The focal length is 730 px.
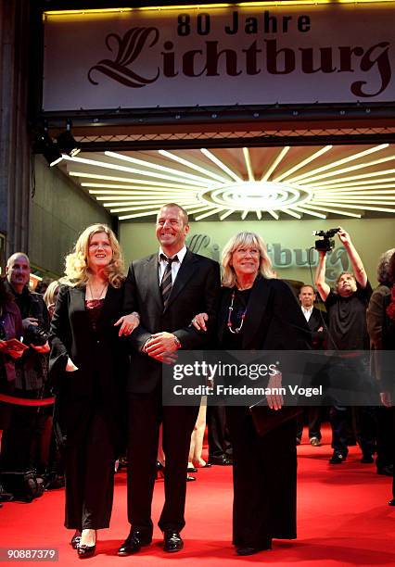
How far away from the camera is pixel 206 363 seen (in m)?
3.45

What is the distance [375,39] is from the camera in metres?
8.03

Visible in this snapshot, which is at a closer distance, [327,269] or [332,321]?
[332,321]

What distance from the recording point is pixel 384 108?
792cm

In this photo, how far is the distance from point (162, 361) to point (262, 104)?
210 inches

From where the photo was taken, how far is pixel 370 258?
14164 mm

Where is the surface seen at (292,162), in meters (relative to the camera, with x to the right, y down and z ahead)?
(1.28, -1.63, 9.79)

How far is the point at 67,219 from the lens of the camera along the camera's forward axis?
11.5 metres

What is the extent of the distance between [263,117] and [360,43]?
4.45 ft

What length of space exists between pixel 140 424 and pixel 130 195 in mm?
8943

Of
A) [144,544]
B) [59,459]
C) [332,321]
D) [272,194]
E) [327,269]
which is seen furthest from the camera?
[327,269]

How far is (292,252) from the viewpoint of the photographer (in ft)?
46.9

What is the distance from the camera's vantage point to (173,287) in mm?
3443

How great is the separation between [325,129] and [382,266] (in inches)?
152

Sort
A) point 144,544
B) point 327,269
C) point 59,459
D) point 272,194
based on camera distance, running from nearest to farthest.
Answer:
point 144,544, point 59,459, point 272,194, point 327,269

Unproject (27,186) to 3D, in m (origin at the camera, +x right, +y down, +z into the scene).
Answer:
(-2.01, -1.15, 8.62)

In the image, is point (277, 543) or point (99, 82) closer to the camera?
point (277, 543)

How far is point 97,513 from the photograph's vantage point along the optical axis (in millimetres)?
3275

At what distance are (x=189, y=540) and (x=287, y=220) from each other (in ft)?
37.3

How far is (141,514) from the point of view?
3289 mm

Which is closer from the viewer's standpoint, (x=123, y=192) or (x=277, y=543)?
(x=277, y=543)

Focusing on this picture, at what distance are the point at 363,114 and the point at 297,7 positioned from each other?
144 cm

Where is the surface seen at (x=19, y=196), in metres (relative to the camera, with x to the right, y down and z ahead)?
(-2.05, -1.00, 8.37)
